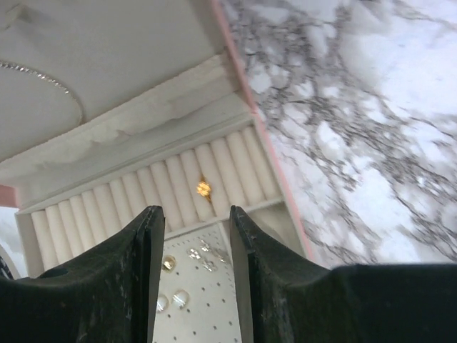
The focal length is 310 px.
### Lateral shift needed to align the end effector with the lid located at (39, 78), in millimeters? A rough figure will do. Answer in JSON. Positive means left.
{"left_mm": 83}

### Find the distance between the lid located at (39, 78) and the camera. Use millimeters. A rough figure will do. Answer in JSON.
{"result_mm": 162}

